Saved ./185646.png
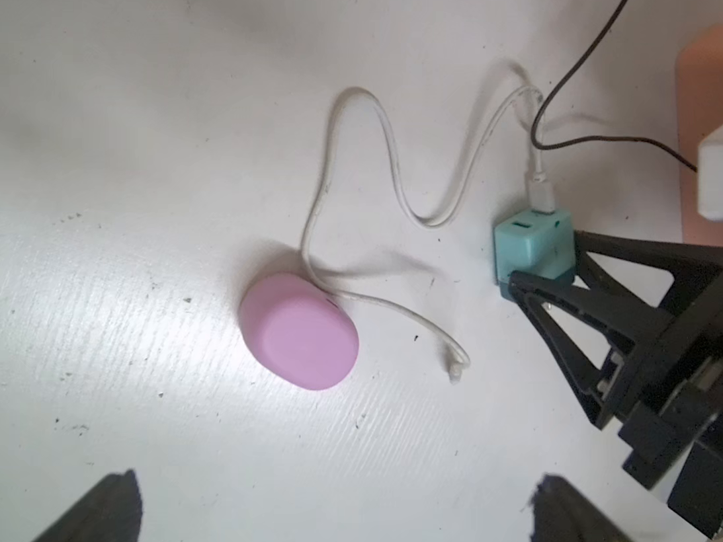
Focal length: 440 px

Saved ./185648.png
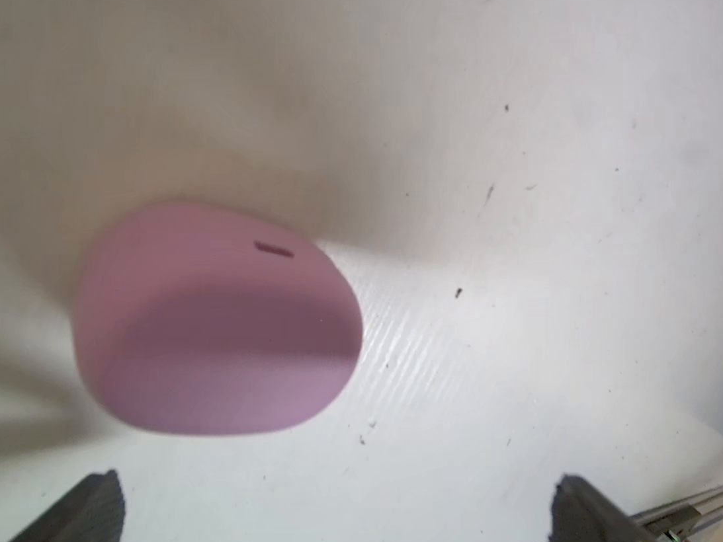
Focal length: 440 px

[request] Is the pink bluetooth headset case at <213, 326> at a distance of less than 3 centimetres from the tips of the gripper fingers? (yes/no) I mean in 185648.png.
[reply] No.
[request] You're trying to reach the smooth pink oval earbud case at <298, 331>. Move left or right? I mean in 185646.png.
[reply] Left.
